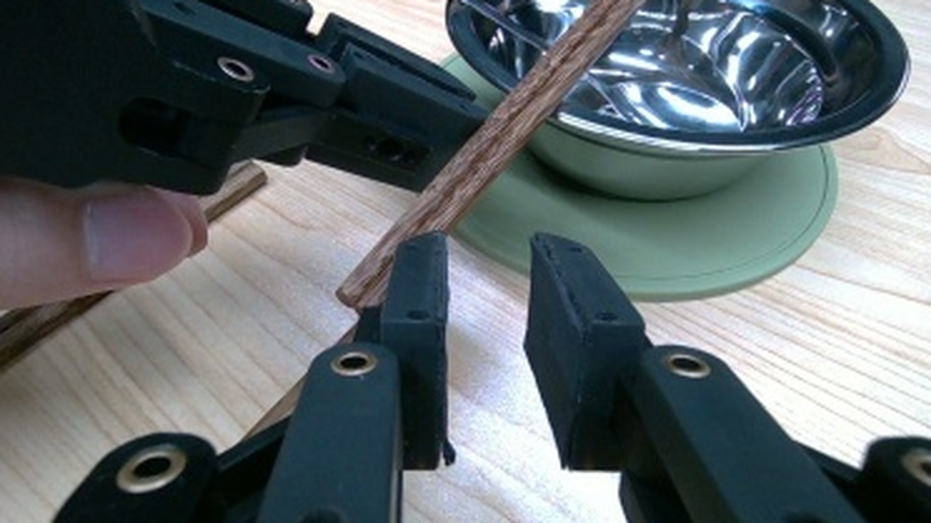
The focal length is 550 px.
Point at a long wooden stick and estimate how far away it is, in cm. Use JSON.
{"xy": [516, 103], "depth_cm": 12.4}
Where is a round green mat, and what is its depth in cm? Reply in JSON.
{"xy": [694, 241], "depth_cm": 17.4}
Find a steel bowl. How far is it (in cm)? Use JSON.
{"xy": [719, 48], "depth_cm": 20.5}
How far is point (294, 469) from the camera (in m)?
0.052
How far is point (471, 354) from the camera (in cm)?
15.4
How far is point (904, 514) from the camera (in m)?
0.051
